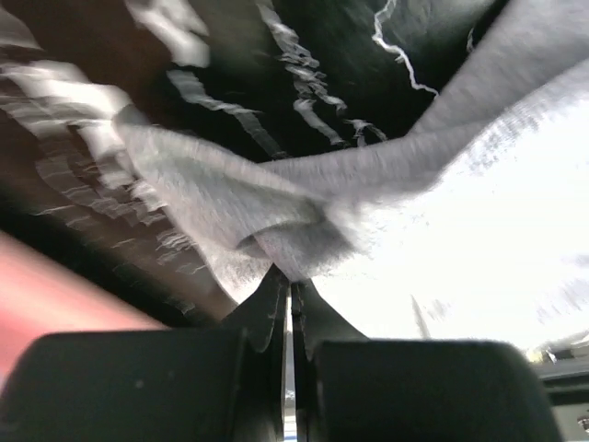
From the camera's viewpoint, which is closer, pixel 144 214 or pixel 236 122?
pixel 236 122

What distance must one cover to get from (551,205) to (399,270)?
2.12 inches

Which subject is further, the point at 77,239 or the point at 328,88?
the point at 77,239

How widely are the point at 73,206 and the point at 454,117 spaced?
0.18 m

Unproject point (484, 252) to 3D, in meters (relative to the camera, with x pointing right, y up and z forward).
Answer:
(0.068, -0.010, 0.129)

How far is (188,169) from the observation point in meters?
0.14

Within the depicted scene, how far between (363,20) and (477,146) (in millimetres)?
51

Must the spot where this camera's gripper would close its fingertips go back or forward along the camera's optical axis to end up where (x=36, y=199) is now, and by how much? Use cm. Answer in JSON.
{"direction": "forward", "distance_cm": 3.2}

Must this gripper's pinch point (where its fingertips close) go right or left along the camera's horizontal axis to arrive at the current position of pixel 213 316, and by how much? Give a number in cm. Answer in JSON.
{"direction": "left", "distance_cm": 1.8}

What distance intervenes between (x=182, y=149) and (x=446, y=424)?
0.12 meters

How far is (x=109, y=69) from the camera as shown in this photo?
0.417 feet

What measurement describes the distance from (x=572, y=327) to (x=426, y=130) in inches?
4.79

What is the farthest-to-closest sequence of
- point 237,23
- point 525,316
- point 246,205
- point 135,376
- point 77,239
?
point 77,239, point 525,316, point 246,205, point 237,23, point 135,376

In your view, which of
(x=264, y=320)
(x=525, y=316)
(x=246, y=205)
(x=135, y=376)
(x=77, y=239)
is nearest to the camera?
(x=135, y=376)

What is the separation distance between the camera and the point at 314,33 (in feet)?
0.36

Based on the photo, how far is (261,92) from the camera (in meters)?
0.13

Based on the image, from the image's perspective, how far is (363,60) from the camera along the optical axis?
115 millimetres

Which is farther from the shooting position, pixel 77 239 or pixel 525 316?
pixel 77 239

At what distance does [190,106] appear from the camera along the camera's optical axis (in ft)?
0.44

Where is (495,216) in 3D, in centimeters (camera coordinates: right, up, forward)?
(6.3, 0.2, 11.3)

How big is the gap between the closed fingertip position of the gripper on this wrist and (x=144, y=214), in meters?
0.08

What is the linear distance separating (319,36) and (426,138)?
0.05m

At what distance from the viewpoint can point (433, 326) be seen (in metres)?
0.18

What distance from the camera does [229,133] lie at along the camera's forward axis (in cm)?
14.1

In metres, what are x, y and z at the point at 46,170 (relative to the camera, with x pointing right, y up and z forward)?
(-0.117, 0.025, 0.166)

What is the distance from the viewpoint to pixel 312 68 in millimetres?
119

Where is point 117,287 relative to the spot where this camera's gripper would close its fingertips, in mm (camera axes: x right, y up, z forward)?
(-116, -22, 85)
